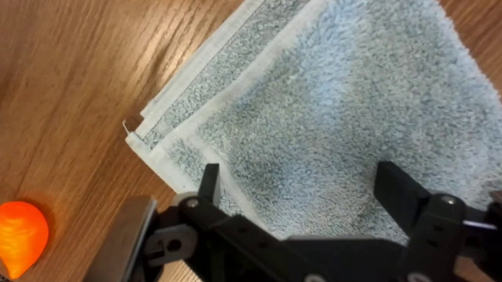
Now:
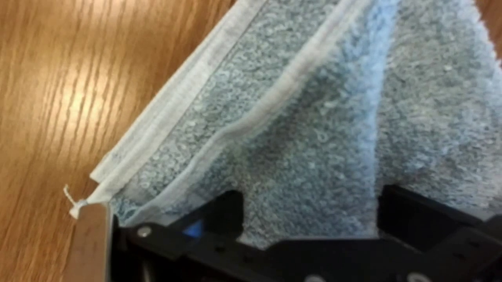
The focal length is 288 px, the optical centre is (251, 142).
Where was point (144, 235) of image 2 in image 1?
on the gripper
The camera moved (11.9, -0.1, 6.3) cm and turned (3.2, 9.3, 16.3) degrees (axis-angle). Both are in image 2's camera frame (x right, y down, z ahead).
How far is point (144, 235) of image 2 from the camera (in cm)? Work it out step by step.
Same point in image 1: it moves with the camera, so can't triangulate
Depth by eye ≈ 9.1 cm
